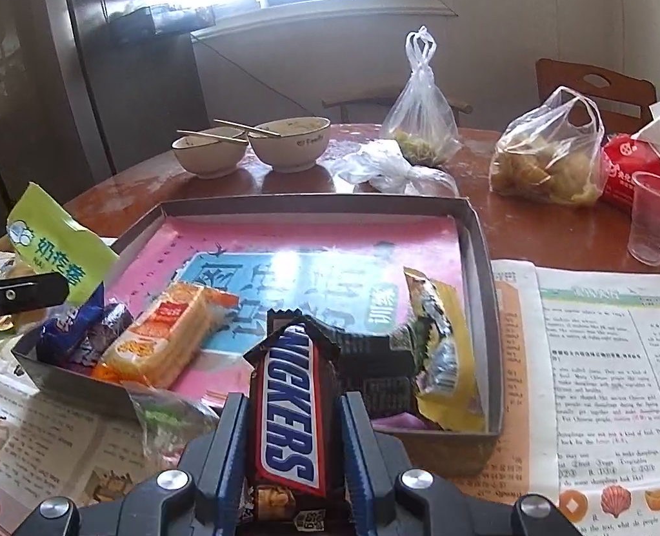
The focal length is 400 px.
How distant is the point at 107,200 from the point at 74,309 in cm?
40.2

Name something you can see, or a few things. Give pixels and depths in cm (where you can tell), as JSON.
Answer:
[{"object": "plastic cup", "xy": [656, 226]}, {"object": "yellow packet", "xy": [437, 355], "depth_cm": 18.6}, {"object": "small clear snack bag", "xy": [172, 413]}, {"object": "black packet", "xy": [375, 367], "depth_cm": 16.8}, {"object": "orange cracker pack", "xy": [166, 335], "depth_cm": 21.8}]

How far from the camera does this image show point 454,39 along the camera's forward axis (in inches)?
43.17

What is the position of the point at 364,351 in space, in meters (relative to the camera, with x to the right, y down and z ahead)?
(0.015, 0.036, 0.169)

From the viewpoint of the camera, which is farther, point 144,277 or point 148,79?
point 148,79

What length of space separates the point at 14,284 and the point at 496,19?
1.388 m

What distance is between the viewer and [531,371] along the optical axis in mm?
212

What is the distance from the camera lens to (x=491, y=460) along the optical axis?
16.9 centimetres

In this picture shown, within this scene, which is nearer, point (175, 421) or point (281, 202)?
point (175, 421)

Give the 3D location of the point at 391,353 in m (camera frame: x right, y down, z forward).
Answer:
(0.027, 0.037, 0.171)

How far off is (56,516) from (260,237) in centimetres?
31.0

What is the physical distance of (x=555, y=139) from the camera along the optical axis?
0.379 metres

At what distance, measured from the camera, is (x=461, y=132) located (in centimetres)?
65.4

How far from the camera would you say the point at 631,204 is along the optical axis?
357mm

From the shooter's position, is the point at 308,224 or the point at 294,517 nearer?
the point at 294,517

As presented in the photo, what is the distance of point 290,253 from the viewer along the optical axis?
12.75 inches

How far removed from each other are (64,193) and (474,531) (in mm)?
1164

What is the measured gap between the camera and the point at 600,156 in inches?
14.20
